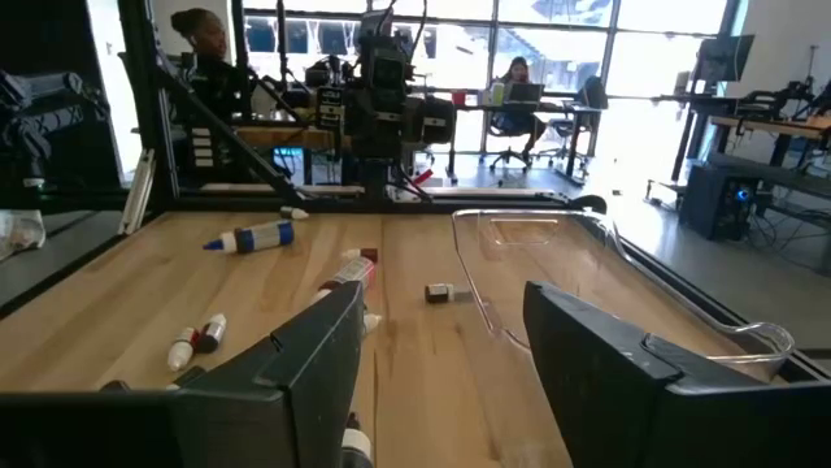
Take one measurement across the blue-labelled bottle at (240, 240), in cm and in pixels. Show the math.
True span ≈ 12.2 cm
Edges: (204, 248), (292, 230)
Span in pixels = √((292 - 204)² + (248 - 230)²) = 90 px
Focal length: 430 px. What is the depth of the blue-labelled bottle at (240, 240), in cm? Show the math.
Distance = focal length × true span / span in pixels = 430 × 12.2 / 90 = 58.3 cm
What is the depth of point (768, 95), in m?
3.220
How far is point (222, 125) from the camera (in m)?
0.714
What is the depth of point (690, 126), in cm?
402.8
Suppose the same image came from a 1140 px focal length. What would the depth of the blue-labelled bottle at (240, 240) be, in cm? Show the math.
Distance = focal length × true span / span in pixels = 1140 × 12.2 / 90 = 154.5 cm
